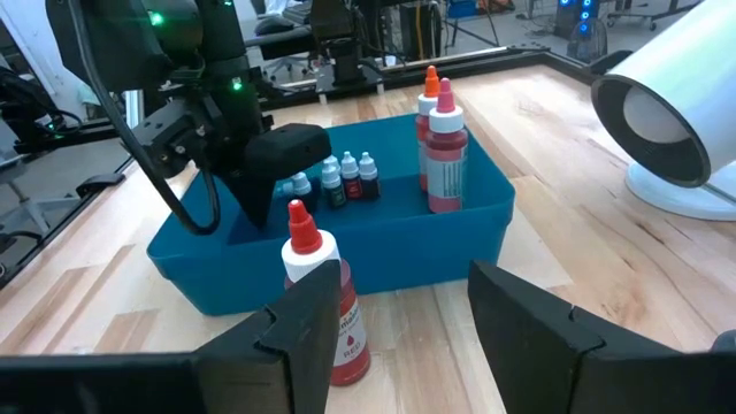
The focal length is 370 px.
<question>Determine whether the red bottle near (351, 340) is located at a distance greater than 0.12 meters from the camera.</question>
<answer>Yep.</answer>
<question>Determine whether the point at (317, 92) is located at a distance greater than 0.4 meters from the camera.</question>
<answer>Yep.</answer>
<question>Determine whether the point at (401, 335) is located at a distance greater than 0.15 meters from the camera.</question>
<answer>Yep.</answer>
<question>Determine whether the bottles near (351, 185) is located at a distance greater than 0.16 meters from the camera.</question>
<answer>Yep.</answer>
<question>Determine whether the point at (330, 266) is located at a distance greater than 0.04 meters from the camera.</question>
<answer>Yep.</answer>
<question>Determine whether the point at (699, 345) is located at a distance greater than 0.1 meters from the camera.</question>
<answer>Yep.</answer>
